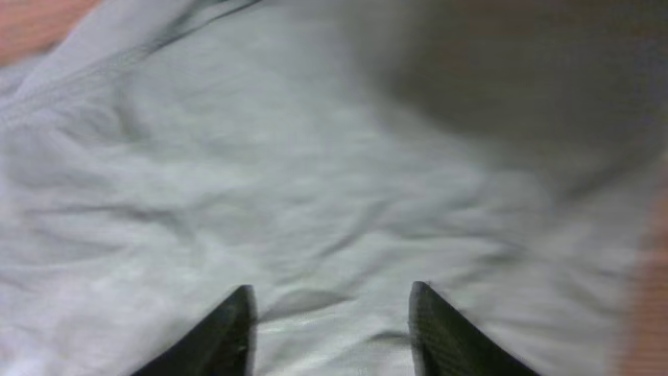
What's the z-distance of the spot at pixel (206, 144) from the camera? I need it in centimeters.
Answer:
about 21.0 cm
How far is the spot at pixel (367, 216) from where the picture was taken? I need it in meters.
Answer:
about 0.189 m
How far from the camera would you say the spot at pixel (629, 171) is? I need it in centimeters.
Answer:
about 15.3 cm
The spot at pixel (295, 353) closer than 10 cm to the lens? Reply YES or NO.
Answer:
NO
